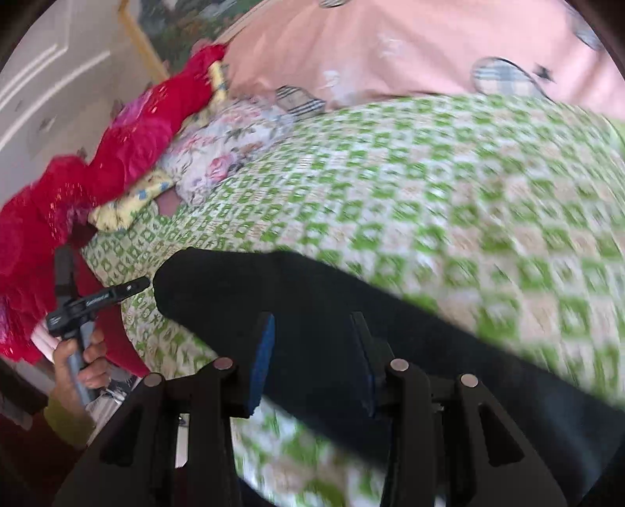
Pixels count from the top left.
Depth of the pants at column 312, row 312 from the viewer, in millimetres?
231 millimetres
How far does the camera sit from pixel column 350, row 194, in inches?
14.5 inches
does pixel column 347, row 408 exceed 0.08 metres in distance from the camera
Yes
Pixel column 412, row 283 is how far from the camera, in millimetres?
229 millimetres
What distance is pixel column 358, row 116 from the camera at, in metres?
0.488 metres
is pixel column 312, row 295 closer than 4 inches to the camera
No
